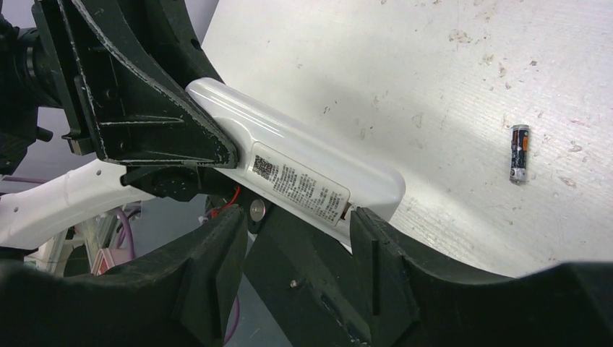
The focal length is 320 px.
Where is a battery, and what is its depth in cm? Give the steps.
Location: (520, 129)
Edges: (518, 183), (520, 124)
Apparent size = sqrt((520 - 518)**2 + (183 - 124)**2) = 59 px
Actual size ~ 4.3 cm
Depth = focal length * actual size / apparent size = 320 * 4.3 / 59 = 23.3 cm
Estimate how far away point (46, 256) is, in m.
1.107
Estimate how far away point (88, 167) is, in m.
0.374
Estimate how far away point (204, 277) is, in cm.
8.8
